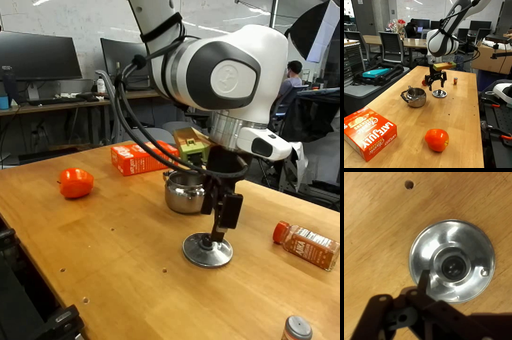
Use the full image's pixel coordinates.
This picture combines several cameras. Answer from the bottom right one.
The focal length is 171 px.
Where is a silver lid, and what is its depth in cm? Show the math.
Location: (452, 261)
Opposite edges: (421, 232), (484, 289)
Span in pixels = √((484 - 421)² + (289 - 232)²) = 85 px
Real span ≈ 9.4 cm
Depth = focal length · real span / span in pixels = 171 · 9.4 / 85 = 18.9 cm
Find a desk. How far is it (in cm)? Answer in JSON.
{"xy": [506, 242], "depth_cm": 19.3}
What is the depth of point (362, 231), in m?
0.19
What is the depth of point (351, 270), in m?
0.20
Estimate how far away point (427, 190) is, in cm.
18.3
